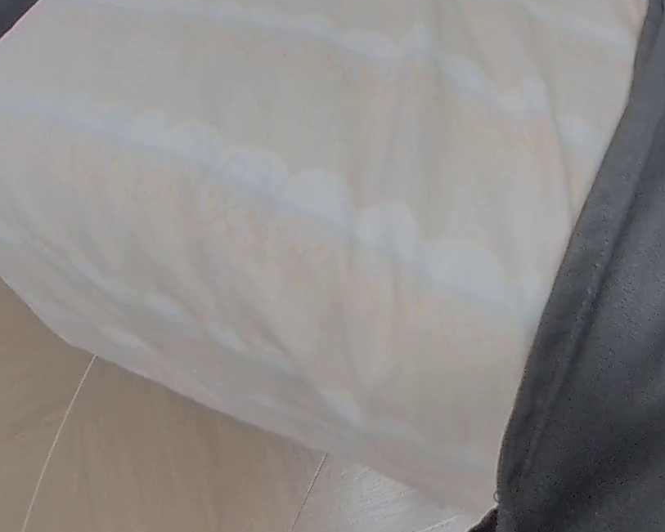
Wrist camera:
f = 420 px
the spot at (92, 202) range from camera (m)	0.181
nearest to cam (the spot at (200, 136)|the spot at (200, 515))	spot at (200, 136)
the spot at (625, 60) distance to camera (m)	0.161
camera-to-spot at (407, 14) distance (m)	0.188
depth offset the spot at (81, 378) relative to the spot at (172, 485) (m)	0.104
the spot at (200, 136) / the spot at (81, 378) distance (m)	0.622
